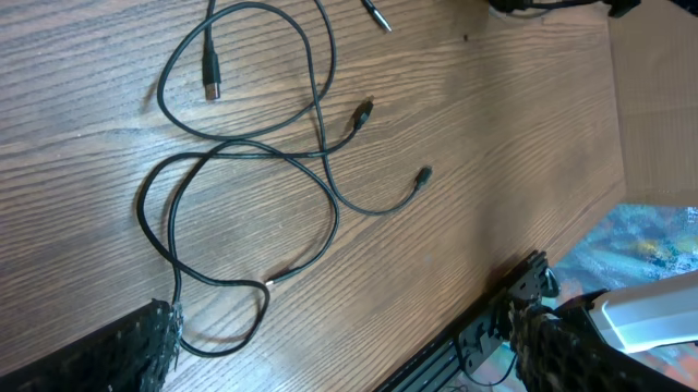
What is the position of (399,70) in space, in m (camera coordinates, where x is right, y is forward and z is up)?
(0.060, 0.426, 0.153)

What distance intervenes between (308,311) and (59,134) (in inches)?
10.31

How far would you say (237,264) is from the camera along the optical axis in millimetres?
327

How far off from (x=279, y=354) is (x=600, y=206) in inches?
28.99

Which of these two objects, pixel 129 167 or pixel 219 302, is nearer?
pixel 129 167

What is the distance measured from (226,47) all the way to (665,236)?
1007mm

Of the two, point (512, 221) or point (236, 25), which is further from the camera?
point (512, 221)

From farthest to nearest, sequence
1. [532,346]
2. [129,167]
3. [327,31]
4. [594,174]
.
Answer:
[594,174] → [327,31] → [129,167] → [532,346]

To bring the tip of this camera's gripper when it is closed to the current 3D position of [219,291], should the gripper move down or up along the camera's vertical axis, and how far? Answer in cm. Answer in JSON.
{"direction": "down", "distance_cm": 5.2}

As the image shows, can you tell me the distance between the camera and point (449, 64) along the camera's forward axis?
0.475 metres

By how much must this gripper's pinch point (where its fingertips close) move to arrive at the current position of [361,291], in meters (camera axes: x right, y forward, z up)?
(0.014, 0.312, -0.075)

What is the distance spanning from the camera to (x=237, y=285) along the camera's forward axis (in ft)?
1.073

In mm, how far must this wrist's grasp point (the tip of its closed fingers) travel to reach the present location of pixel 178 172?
253

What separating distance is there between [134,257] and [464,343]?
0.410 m

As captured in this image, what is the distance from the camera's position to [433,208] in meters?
0.468

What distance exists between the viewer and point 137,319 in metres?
0.080

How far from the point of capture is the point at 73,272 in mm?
260

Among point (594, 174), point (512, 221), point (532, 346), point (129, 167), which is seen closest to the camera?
point (532, 346)

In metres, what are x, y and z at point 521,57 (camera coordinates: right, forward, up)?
(0.277, 0.567, 0.225)

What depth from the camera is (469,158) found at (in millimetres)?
505

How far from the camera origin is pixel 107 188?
269 millimetres

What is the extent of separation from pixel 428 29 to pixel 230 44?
0.843ft

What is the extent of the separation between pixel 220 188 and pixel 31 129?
0.135 meters

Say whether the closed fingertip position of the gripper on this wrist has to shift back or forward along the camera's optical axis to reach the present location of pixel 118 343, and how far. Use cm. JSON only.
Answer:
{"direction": "back", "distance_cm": 2.2}

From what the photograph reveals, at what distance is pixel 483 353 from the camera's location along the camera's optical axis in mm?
485

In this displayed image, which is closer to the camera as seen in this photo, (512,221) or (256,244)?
(256,244)

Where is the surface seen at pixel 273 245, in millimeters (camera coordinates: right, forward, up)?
(-75, 346, -48)
